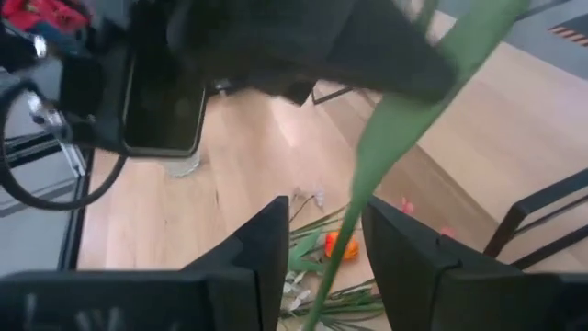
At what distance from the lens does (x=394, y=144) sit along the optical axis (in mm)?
105

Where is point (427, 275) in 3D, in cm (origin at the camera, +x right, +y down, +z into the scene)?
(2.8, 2.4, 6.2)

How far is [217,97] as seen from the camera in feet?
2.214

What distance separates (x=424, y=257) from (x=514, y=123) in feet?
1.018

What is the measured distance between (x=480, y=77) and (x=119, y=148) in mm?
385

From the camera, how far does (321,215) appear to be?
0.429 meters

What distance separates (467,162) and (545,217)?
0.072 m

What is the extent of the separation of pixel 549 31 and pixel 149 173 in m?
2.745

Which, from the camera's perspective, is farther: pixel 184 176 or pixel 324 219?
pixel 184 176

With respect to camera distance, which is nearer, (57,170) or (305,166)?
(305,166)

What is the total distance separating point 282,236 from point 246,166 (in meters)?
0.437

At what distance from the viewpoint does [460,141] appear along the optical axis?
29.5cm

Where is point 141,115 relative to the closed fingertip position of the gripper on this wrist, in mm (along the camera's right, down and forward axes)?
(-72, -38, 11)

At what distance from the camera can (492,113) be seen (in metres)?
0.311

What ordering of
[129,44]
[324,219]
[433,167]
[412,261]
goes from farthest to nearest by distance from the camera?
[324,219], [433,167], [129,44], [412,261]

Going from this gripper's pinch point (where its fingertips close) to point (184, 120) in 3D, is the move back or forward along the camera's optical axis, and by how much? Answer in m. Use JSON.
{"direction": "forward", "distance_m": 0.030}

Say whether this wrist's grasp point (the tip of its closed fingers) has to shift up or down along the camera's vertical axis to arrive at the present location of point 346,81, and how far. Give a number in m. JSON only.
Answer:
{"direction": "up", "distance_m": 0.046}

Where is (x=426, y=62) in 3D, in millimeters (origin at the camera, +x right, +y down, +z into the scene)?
(42, -32, 93)

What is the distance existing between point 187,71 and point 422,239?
0.116 metres

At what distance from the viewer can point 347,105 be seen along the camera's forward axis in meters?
0.583

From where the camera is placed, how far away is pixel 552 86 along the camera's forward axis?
0.322 m

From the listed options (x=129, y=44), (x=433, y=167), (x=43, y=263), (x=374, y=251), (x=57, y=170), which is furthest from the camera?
(x=57, y=170)

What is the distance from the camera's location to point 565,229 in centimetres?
36.5

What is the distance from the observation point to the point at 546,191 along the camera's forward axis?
21.1 centimetres

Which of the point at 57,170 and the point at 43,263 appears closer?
the point at 43,263

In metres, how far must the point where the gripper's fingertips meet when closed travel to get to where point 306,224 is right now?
0.314

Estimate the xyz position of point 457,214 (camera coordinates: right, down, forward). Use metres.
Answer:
(0.224, 0.070, 0.402)
